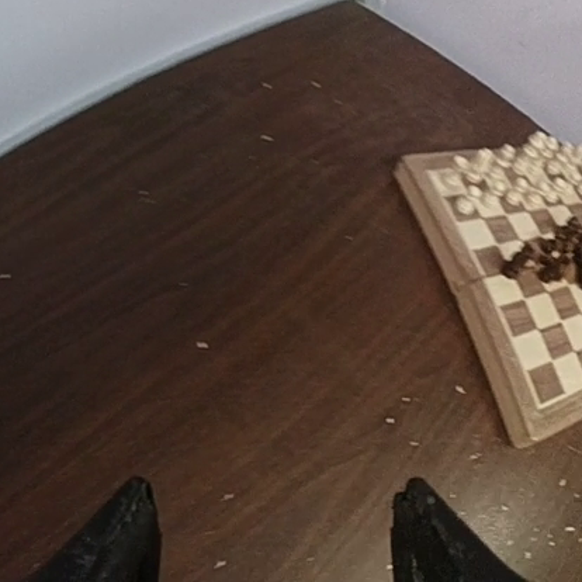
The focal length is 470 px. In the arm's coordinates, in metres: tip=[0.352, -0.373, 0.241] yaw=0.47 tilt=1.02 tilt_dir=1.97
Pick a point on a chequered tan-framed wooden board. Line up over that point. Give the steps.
Chequered tan-framed wooden board: pixel (563, 349)
Spot straight below the gripper: (236, 527)
Error right in the picture ≈ 0.271 m
Error up in the picture ≈ 0.125 m
Picture right, in the arm's axes = (cos(yaw), sin(yaw)) = (cos(0.47), sin(0.47)) = (0.892, 0.453)
Picture up, in the arm's axes = (-sin(yaw), cos(yaw)) = (-0.453, 0.892)
Move = error right × picture right + error up × picture up = 0.271 × (0.892, 0.453) + 0.125 × (-0.453, 0.892) = (0.185, 0.234) m
New position = tip + move = (0.352, -0.373) + (0.185, 0.234) = (0.537, -0.139) m
Length of the move = √(0.185² + 0.234²) = 0.298 m
Lined up already (within 0.02 m)? 0.298 ≥ 0.02, so no
